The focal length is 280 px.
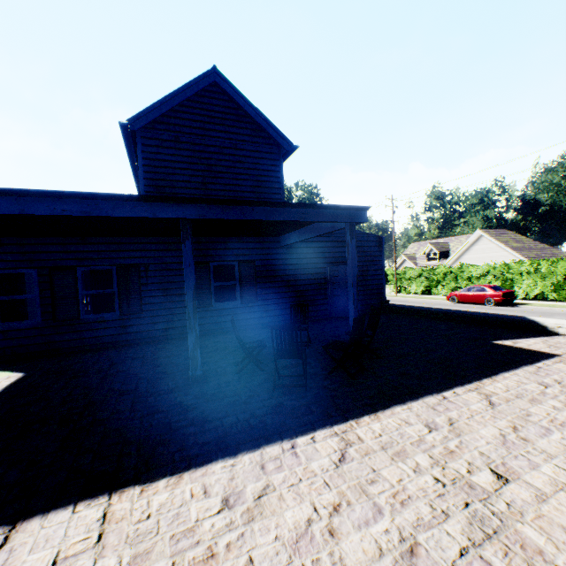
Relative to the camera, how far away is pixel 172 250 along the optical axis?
9.80 meters

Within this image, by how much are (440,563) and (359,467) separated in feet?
3.30

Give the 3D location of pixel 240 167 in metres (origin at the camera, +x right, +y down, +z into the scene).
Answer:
(-1.59, -4.37, 10.73)

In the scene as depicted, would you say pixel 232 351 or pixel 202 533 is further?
pixel 232 351

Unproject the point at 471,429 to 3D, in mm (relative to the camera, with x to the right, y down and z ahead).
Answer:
(2258, 1751, 3385)

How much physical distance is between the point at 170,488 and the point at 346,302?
33.8 feet

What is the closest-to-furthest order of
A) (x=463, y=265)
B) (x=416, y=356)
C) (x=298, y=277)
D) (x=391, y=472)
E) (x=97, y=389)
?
(x=391, y=472), (x=97, y=389), (x=416, y=356), (x=298, y=277), (x=463, y=265)

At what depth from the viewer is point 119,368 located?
6641mm

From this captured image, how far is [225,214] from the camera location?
545 cm

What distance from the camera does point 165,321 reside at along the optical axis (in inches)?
383

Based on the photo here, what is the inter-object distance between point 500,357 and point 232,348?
6259 millimetres

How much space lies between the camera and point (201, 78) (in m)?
9.55

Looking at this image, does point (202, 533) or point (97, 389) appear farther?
point (97, 389)

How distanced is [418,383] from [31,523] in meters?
5.06

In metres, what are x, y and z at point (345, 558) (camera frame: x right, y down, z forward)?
(0.43, 1.90, 1.95)

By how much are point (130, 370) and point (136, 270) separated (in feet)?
13.1

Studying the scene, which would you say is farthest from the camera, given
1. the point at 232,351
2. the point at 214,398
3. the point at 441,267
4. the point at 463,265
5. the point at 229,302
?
the point at 441,267

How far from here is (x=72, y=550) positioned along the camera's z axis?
6.97ft

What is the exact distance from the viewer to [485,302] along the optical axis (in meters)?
22.6

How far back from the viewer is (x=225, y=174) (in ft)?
34.4

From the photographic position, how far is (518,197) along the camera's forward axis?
6788cm

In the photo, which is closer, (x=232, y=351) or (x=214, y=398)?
(x=214, y=398)

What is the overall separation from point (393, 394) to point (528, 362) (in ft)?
10.6
